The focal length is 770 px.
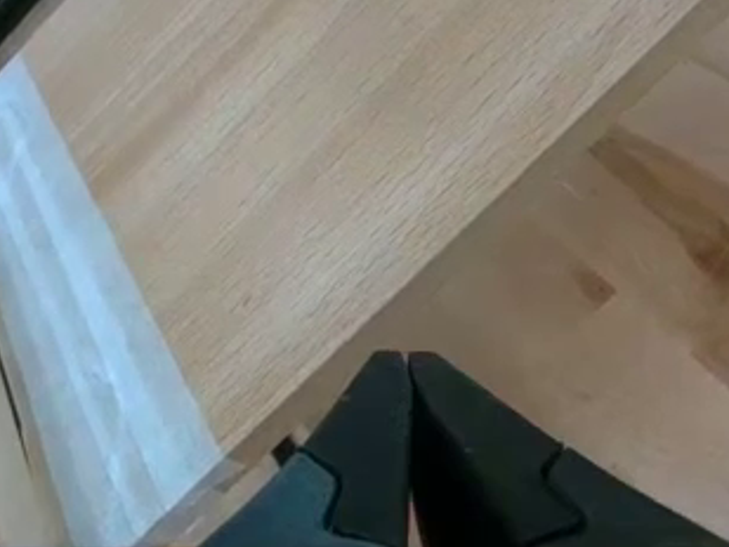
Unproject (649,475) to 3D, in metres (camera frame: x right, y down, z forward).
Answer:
(0.095, 0.067, 0.259)

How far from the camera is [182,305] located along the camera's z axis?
0.621 feet

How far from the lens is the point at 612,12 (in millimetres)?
160

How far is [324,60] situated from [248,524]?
156 millimetres

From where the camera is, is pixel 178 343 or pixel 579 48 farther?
pixel 178 343

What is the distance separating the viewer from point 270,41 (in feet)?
0.69

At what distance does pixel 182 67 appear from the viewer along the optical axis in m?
0.23

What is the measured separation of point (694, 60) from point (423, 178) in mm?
197

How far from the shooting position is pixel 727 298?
0.880 feet

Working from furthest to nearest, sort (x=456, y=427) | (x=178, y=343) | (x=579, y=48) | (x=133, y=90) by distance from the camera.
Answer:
(x=133, y=90) > (x=178, y=343) > (x=579, y=48) > (x=456, y=427)

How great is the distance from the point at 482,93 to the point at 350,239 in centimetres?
4.3

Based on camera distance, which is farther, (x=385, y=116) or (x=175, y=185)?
(x=175, y=185)

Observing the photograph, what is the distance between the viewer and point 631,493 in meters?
0.07

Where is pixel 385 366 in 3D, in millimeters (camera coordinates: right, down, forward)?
(3, 12, 100)

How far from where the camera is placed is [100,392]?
0.19m

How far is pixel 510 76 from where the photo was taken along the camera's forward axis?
166 millimetres

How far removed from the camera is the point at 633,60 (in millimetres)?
153

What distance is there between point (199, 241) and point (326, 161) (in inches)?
1.56

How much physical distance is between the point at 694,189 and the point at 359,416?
244 millimetres

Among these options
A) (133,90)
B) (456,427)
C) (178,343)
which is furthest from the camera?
(133,90)

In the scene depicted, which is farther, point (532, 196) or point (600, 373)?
point (600, 373)

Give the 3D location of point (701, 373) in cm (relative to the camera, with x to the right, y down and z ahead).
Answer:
(11.5, 3.4, 26.3)

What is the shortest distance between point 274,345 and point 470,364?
0.500 ft
